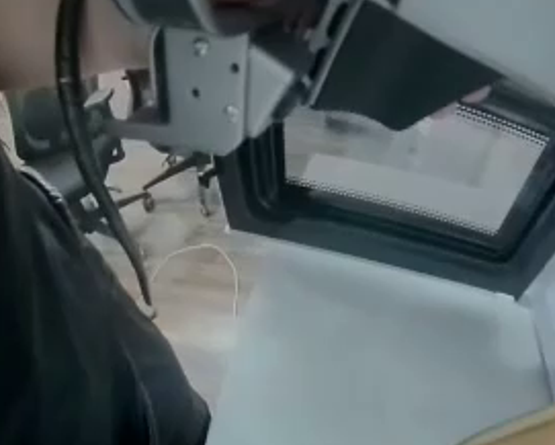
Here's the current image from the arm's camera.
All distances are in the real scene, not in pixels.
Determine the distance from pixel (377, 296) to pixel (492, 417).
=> My estimate is 16.5cm.
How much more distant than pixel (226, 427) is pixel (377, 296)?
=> Pixel (377, 296) is 6.3cm farther back.
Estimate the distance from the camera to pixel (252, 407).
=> I'd say 23.9cm.
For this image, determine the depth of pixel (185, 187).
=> It's about 174.6cm away.
